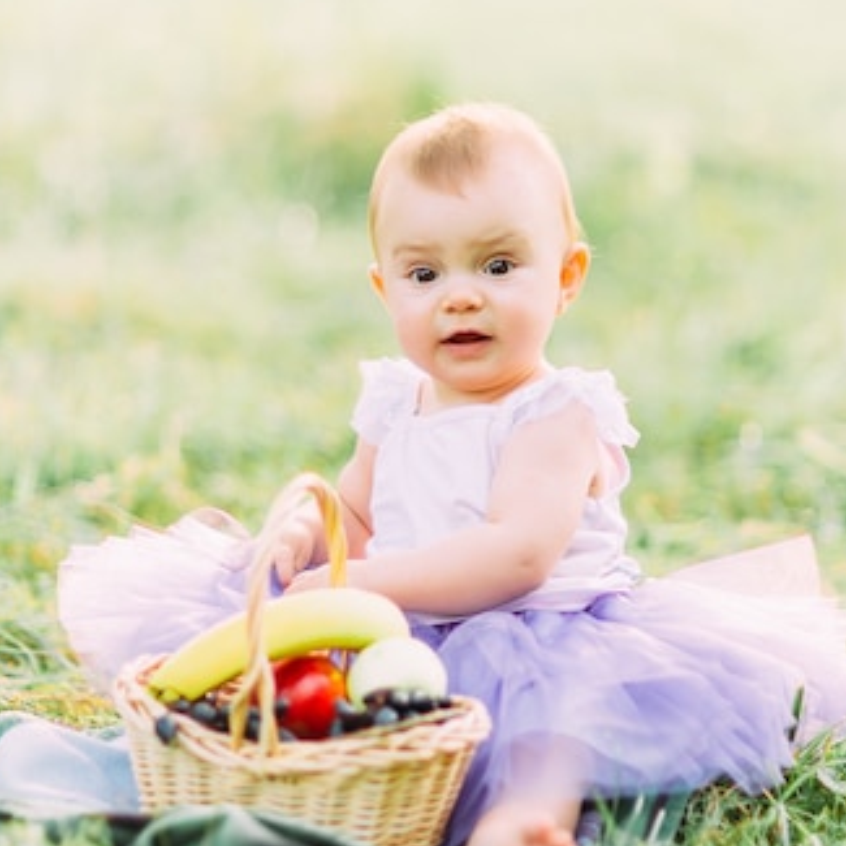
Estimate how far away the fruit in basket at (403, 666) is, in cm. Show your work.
Edge pixels: (346, 679), (447, 674)
True size ≈ 12.5 cm
Size in pixels = √((447 − 346)² + (679 − 674)²) = 101 px
Focal length ≈ 1960 px
Distance from the camera = focal length × true size / size in pixels = 1960 × 12.5 / 101 = 242.6 cm
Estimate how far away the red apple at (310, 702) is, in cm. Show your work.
Edge pixels: (310, 655), (310, 739)
True size ≈ 10.4 cm
Size in pixels = 739 − 655 = 84 px
Distance from the camera = focal length × true size / size in pixels = 1960 × 10.4 / 84 = 242.7 cm
